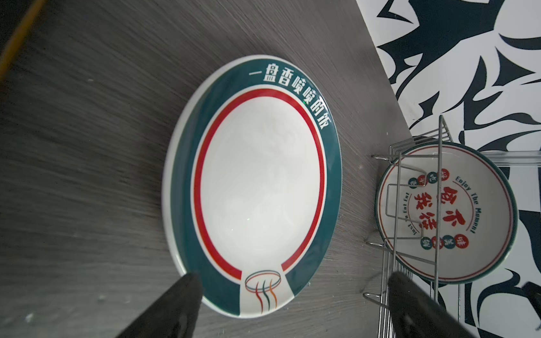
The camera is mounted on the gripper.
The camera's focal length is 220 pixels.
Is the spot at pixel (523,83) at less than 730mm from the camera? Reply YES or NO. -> YES
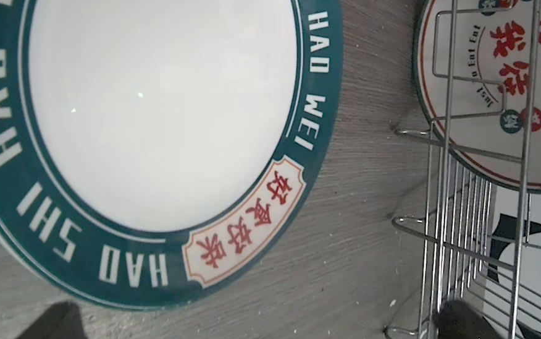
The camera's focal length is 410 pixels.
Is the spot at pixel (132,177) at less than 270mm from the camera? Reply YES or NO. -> YES
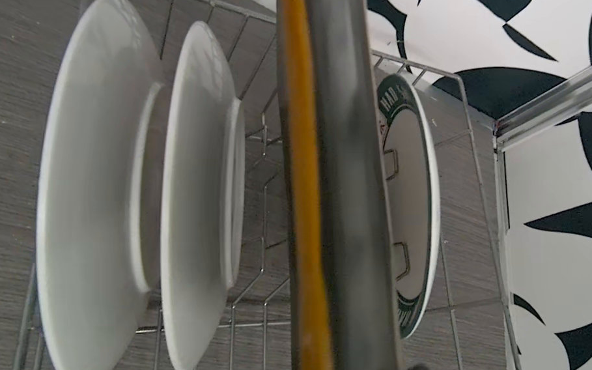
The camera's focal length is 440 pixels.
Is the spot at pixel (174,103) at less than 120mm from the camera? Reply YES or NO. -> NO
